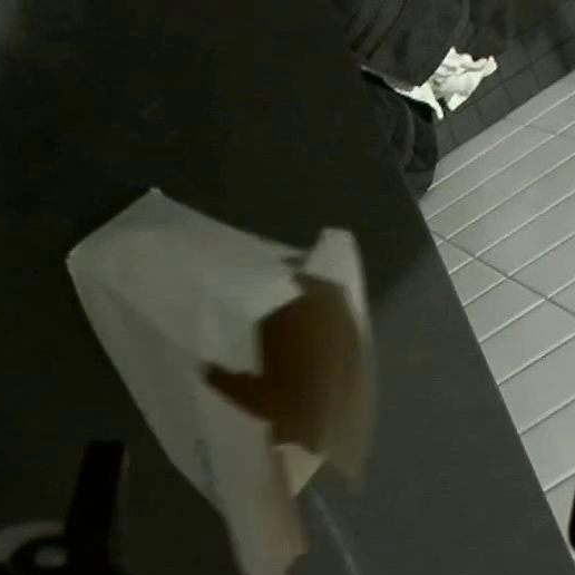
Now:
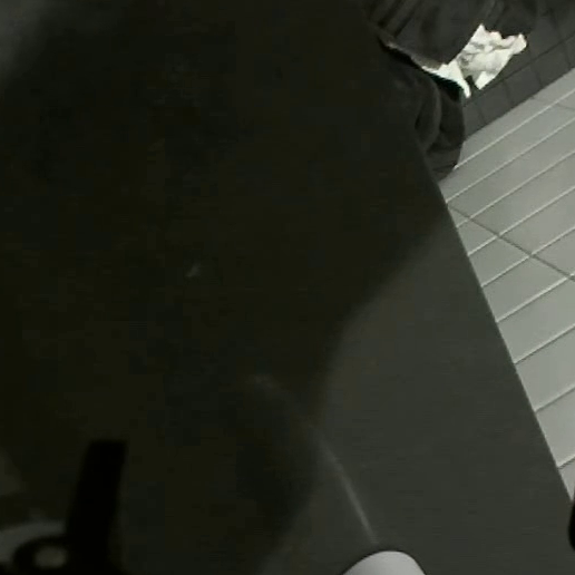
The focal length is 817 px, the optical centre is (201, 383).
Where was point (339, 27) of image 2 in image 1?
[320, 59]
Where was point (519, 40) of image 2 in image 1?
[490, 62]
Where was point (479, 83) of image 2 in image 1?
[451, 104]
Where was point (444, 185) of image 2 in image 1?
[422, 204]
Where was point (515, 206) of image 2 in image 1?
[490, 227]
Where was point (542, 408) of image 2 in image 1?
[524, 433]
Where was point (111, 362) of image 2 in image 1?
[84, 411]
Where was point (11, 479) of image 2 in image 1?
out of view
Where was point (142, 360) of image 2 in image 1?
[116, 408]
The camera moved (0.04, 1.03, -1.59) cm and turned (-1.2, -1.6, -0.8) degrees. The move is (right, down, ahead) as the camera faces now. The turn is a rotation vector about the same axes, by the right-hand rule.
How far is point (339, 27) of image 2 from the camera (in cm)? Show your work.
In image 1: (320, 59)
Lens distortion: small
Corrected for the turn = (320, 59) rotated by (1.2, 1.6, 0.8) degrees = (349, 39)
Disparity in y = 39 − 27 = 12 px
Pixels from centre = 39 − 383 = -344 px
Depth = (focal length × move down − pixels from centre × move ahead) / disparity = (817 × 1.03 − (-344) × (-1.59)) / 12 = (841.51 − 546.96) / 12 = 294.55 / 12 = 24.5 cm
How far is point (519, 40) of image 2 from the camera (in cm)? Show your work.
In image 1: (490, 62)
Lens distortion: small
Corrected for the turn = (490, 62) rotated by (1.2, 1.6, 0.8) degrees = (523, 43)
Disparity in x = 523 − 519 = 4 px, too small to triangulate
Estimated depth ≈ 117.6 cm
